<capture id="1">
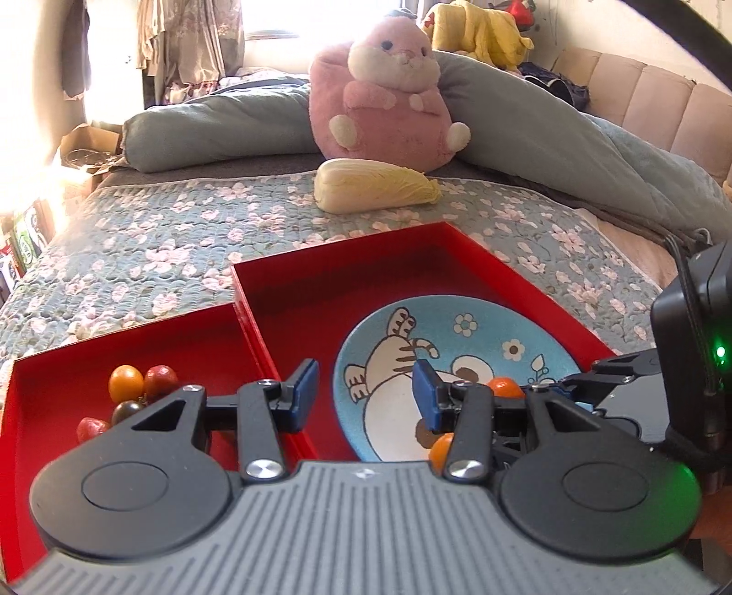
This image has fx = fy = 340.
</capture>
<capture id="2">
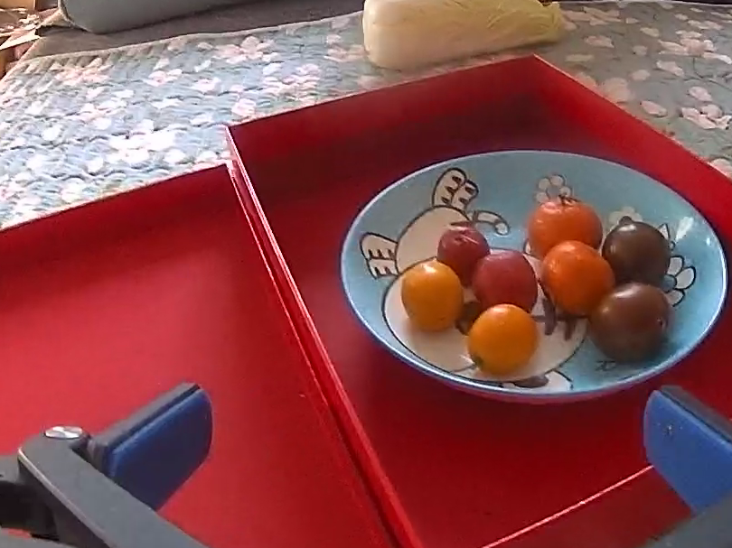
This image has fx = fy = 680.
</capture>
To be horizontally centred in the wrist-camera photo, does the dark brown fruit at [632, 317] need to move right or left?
Left
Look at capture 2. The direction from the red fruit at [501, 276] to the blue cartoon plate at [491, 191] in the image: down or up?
Up
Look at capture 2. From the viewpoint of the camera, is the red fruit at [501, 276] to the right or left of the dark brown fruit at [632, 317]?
Left
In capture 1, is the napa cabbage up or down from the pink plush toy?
Down
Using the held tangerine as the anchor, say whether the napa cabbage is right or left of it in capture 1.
Left
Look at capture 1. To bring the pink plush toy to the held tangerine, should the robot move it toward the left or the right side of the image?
Right
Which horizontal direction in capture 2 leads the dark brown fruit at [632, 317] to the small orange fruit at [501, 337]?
Left
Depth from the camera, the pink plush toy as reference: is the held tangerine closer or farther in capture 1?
Closer
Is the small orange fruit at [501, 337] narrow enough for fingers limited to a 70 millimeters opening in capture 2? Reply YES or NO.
YES
